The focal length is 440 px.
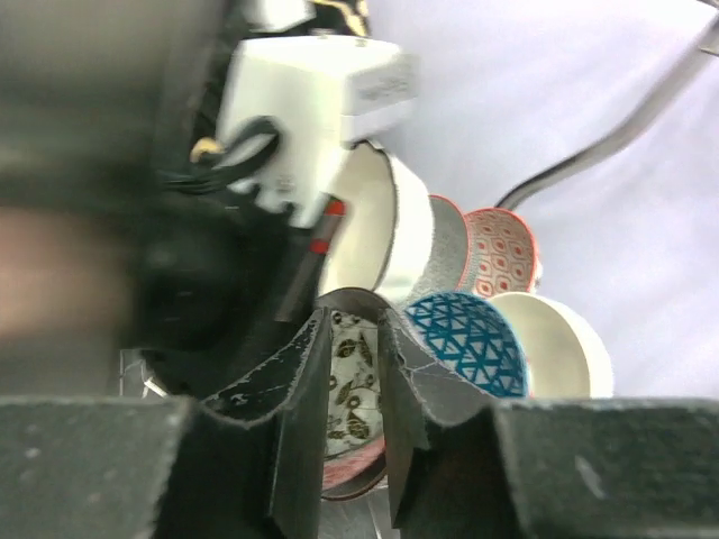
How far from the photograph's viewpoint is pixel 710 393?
42.0cm

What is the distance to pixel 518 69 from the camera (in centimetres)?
46.8

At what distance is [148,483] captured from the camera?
1.21 inches

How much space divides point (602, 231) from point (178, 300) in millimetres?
440

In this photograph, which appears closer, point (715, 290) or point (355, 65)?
point (355, 65)

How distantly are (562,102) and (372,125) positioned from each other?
0.387 m

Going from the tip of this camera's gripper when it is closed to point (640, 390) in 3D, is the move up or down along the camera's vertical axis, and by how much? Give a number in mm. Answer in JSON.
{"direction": "down", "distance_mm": 109}

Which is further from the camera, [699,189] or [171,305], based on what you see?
[699,189]

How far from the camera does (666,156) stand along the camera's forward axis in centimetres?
40.1

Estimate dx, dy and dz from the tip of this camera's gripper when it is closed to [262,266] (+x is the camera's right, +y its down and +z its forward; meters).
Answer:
(-0.031, -0.018, -0.002)

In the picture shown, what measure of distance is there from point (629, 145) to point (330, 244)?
389 mm

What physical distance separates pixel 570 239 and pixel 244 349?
1.372 feet

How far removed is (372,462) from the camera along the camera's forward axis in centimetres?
19.9

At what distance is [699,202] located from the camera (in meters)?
0.393

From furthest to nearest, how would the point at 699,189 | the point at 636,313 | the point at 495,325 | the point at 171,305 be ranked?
the point at 636,313 → the point at 699,189 → the point at 495,325 → the point at 171,305

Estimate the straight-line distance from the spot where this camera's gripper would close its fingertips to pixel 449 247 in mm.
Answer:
196

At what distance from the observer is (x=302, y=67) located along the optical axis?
0.444ft

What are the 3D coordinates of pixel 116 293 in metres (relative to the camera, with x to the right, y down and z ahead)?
(-0.063, 0.006, 0.113)

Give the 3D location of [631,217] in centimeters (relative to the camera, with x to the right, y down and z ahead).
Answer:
(26.8, -5.3, 42.7)

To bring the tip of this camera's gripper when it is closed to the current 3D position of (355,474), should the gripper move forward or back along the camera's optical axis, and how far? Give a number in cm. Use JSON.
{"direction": "forward", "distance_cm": 4.8}

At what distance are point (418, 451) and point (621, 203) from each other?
17.92 inches

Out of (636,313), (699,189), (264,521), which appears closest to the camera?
(264,521)

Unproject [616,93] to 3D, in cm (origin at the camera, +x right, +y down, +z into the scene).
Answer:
(24.7, -17.1, 41.8)

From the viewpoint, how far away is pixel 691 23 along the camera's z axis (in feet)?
1.229

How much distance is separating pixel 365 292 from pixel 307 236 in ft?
0.370

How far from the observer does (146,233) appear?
118 mm

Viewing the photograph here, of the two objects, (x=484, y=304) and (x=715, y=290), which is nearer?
(x=484, y=304)
